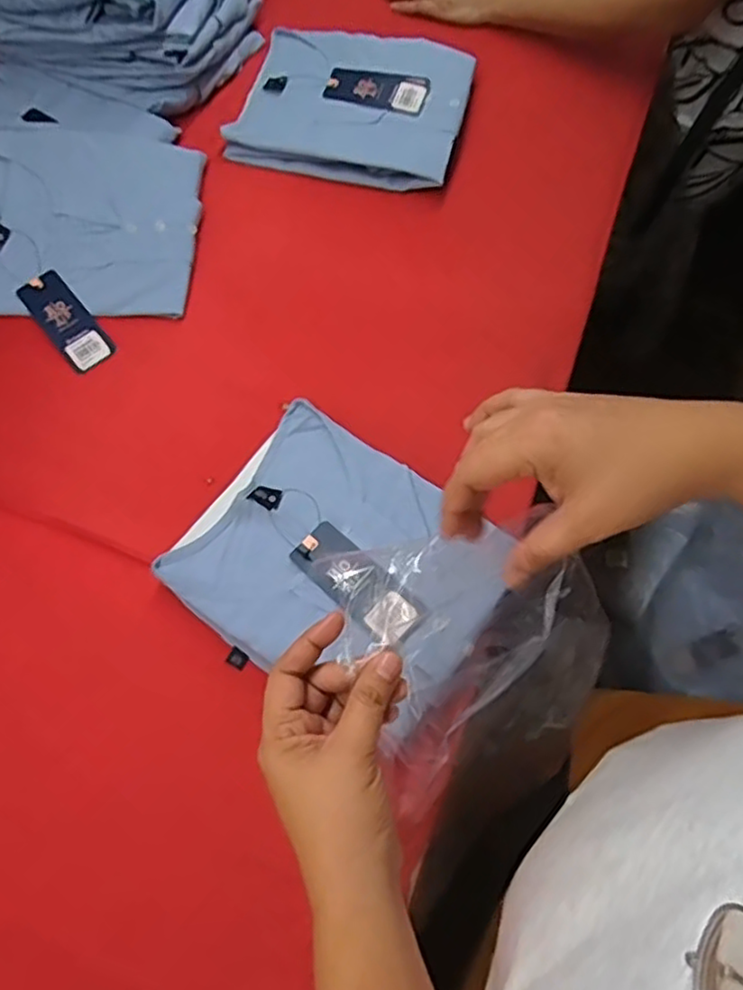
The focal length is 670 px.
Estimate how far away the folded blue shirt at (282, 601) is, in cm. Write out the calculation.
Opposite edges: (225, 493), (467, 655)
Actual span ≈ 25.0 cm
Span in the image = √((467 - 225)² + (655 - 493)²) = 291 px
Depth = focal length · actual span / span in the image = 670 · 25.0 / 291 = 57.6 cm
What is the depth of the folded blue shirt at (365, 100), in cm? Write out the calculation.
Opposite edges: (251, 87), (462, 126)
Actual span ≈ 25.1 cm
Span in the image = √((462 - 251)² + (126 - 87)²) = 215 px
Depth = focal length · actual span / span in the image = 670 · 25.1 / 215 = 78.2 cm
